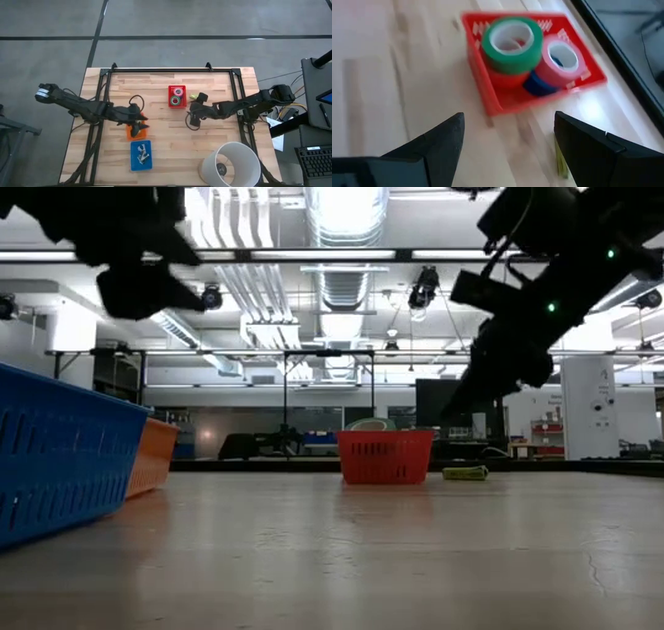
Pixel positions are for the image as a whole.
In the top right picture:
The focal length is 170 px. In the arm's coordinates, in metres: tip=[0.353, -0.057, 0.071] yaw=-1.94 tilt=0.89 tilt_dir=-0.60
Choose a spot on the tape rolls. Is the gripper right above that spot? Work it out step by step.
Tape rolls: at (512, 42)
Spot straight below the gripper: (485, 145)
Error right in the image ≈ 0.015 m
Error up in the image ≈ 0.100 m
Image right, in the arm's axes = (cos(yaw), sin(yaw)) = (cos(-1.94), sin(-1.94)) = (-0.361, -0.933)
Image up, in the arm's axes = (-sin(yaw), cos(yaw)) = (0.933, -0.361)
Move = error right * image right + error up * image up = 0.015 * (-0.361, -0.933) + 0.100 * (0.933, -0.361) = (0.088, -0.050) m
Goal = tip + move = (0.353, -0.057) + (0.088, -0.050) = (0.441, -0.107) m
Length of the move = sqrt(0.088^2 + (-0.050)^2) = 0.101 m
Lined up (within 0.02 m)? 0.101 >= 0.02, so no
